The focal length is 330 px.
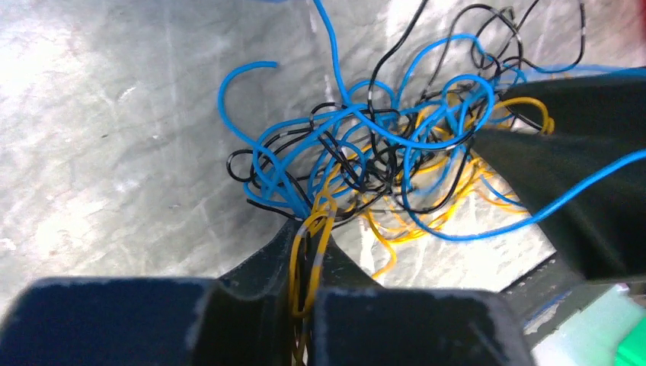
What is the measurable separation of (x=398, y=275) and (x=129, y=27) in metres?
0.183

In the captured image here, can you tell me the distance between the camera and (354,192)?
0.523 feet

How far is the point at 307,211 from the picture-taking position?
145mm

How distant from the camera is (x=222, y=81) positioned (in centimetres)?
11.8

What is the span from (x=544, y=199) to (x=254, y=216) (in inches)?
4.92

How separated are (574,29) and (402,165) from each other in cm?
14.3

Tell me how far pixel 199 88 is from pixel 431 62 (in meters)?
0.107

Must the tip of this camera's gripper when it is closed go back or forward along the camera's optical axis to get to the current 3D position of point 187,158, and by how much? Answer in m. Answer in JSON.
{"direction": "back", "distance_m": 0.027}

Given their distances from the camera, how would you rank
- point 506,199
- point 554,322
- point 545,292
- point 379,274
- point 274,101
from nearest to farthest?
1. point 274,101
2. point 379,274
3. point 506,199
4. point 545,292
5. point 554,322

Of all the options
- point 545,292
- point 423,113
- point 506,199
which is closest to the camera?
point 423,113

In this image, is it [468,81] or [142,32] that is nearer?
[142,32]

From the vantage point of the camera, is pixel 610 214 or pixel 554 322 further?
pixel 554 322

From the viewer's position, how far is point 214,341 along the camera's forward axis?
34 millimetres

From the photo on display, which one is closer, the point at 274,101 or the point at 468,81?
the point at 274,101

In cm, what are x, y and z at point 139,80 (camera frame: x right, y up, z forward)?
(-5.9, 3.4, 10.6)

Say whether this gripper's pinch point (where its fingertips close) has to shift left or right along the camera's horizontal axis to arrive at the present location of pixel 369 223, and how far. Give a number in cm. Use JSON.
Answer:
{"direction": "right", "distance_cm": 3.1}

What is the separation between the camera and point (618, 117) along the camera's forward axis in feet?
0.422

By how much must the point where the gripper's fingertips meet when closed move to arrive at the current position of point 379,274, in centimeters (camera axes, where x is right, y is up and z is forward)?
(4.0, -3.6, 4.7)

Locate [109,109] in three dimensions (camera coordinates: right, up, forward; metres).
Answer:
(-0.069, 0.025, 0.106)

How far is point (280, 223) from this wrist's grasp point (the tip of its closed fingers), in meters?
0.013

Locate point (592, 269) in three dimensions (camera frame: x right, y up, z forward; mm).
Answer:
(109, -34, 131)

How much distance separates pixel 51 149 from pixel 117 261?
0.154 ft

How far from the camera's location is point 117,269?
0.126 metres

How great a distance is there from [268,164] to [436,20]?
100 millimetres

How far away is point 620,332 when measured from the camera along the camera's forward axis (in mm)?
492

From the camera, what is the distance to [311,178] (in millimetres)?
149

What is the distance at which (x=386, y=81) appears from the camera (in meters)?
0.149
